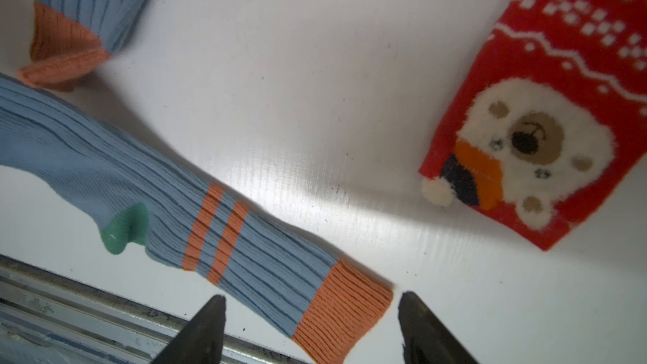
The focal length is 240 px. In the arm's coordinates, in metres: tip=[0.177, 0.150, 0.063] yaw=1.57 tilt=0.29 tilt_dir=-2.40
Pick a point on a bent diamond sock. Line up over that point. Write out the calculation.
Bent diamond sock: at (540, 138)
Going straight down, the gripper lands at: (323, 237)
Gap right in the image ≈ 0.095 m
Gap up in the image ≈ 0.062 m
Image right, in the arm's axes = (cos(yaw), sin(yaw)) = (cos(1.57), sin(1.57)) = (0.001, 1.000)
Image up, in the arm's axes = (-sin(yaw), cos(yaw)) = (-1.000, 0.001)
Move = gap right × image right + gap up × image up = 0.095 × (0.001, 1.000) + 0.062 × (-1.000, 0.001) = (-0.062, 0.095) m
Target = tip + move = (0.177, 0.150) + (-0.062, 0.095) = (0.115, 0.245) m
Length of the move = √((-0.062)² + 0.095²) = 0.113 m
Lined up already (within 0.02 m)? 0.113 ≥ 0.02, so no
